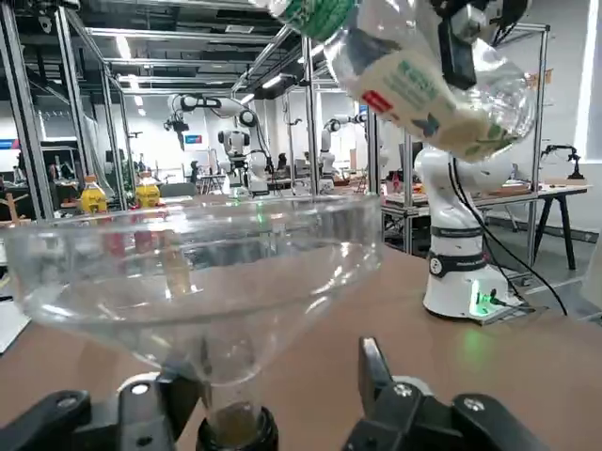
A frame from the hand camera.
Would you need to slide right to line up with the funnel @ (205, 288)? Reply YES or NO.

NO.

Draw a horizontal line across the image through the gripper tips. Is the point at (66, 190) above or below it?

Above.

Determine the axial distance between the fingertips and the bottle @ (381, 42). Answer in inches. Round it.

7

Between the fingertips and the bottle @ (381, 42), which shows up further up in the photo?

The bottle @ (381, 42).

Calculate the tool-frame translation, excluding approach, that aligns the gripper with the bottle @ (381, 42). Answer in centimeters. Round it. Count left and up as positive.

(-7, 18)

